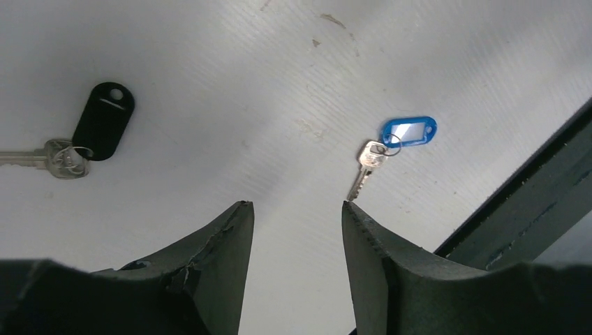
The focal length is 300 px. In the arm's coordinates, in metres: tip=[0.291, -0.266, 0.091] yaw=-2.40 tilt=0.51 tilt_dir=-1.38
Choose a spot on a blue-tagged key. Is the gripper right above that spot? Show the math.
Blue-tagged key: at (410, 132)
Spot straight below the gripper: (269, 154)
Error right in the picture ≈ 0.109 m
Error up in the picture ≈ 0.007 m
Picture right, in the arm's axes = (cos(yaw), sin(yaw)) = (cos(-2.40), sin(-2.40)) = (-0.737, -0.675)
Picture up, in the arm's axes = (-sin(yaw), cos(yaw)) = (0.675, -0.737)
Move = error right × picture right + error up × picture up = 0.109 × (-0.737, -0.675) + 0.007 × (0.675, -0.737) = (-0.076, -0.079) m
New position = tip + move = (0.291, -0.266) + (-0.076, -0.079) = (0.215, -0.345) m
Distance to move = √((-0.076)² + (-0.079)²) = 0.110 m
Lined up (within 0.02 m)? 0.110 ≥ 0.02, so no
